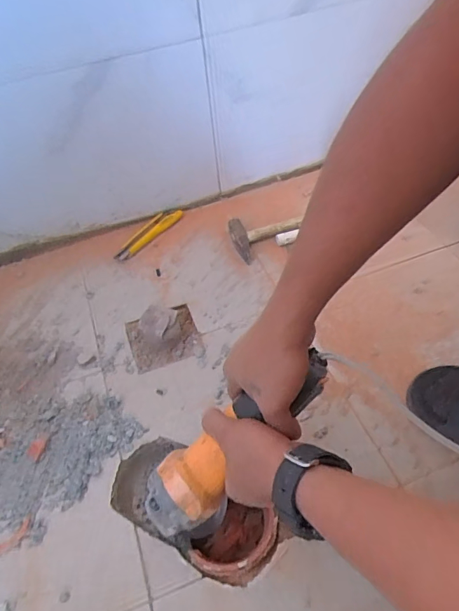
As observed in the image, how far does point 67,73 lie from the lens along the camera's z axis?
0.632 m

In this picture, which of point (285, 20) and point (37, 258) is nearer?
point (285, 20)

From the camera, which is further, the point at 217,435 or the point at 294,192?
the point at 294,192

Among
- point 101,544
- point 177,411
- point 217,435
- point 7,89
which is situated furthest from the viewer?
point 7,89

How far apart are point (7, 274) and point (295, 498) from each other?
2.300ft

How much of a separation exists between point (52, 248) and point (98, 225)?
102mm

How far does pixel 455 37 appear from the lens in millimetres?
229

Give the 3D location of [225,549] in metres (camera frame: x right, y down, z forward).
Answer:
(-0.005, 0.304, 0.522)

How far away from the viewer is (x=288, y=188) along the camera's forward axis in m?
0.875

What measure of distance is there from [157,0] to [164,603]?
0.766 metres

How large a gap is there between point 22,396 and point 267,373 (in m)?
0.418

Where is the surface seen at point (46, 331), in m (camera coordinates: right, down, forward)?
(-0.302, 0.044, 0.695)

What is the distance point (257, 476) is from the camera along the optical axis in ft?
1.151

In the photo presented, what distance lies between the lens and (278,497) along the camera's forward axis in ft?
1.056

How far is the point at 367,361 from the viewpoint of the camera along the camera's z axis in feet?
1.935

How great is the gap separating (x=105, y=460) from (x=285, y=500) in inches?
11.85

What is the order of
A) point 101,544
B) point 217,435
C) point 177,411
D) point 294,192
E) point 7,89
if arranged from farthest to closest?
point 294,192
point 7,89
point 177,411
point 101,544
point 217,435

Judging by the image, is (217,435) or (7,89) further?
(7,89)

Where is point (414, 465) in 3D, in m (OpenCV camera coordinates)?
(0.221, 0.191, 0.502)

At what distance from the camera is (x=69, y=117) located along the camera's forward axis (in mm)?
713

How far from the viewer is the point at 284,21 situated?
68.3 cm

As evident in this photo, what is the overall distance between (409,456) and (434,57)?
1.451 feet

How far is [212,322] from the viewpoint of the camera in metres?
0.666
